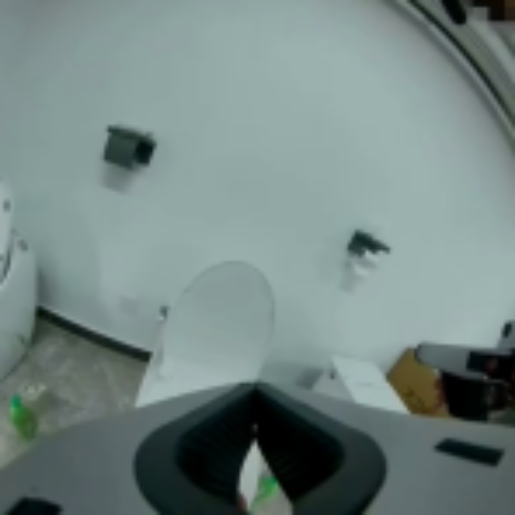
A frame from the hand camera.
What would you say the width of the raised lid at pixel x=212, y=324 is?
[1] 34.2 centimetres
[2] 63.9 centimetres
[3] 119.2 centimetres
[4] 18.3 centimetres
[1] 34.2 centimetres
